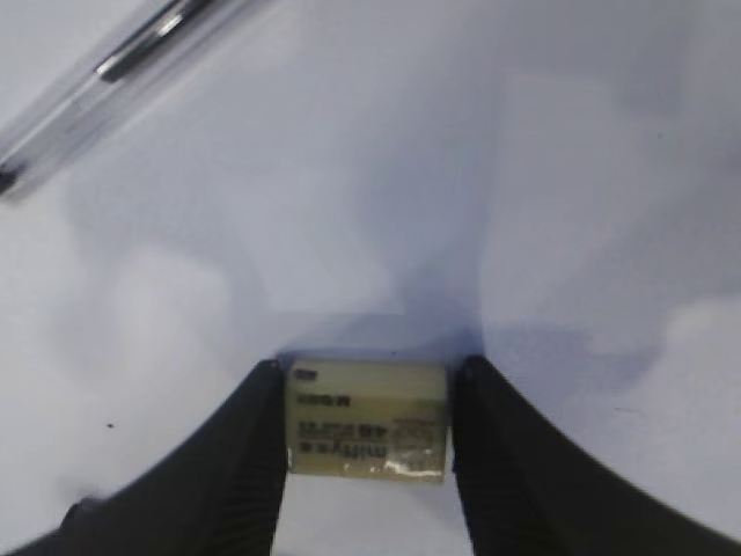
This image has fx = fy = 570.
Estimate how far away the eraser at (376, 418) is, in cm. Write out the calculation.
True span ≈ 3.1 cm
Opposite edges: (286, 418), (447, 418)
Span in pixels = 447 - 286 = 161 px
Depth = focal length · true span / span in pixels = 570 · 3.1 / 161 = 11.0 cm
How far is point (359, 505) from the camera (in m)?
0.133
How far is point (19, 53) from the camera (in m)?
0.102
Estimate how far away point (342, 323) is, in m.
0.116
